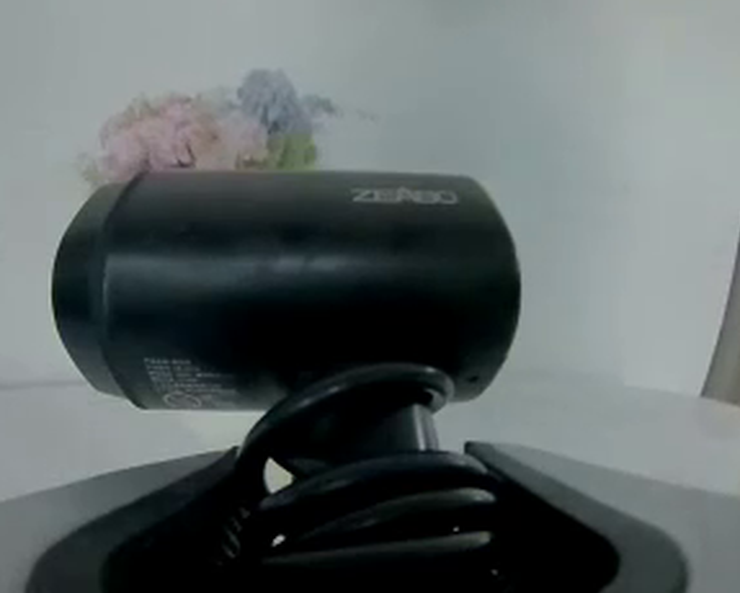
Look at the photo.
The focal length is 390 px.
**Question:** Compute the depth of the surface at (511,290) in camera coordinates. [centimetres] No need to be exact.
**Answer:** About 11 centimeters

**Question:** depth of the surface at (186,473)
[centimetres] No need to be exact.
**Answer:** About 8 centimeters

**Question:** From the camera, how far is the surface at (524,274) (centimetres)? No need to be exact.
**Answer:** About 52 centimeters

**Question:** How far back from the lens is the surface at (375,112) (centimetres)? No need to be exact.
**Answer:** About 41 centimeters

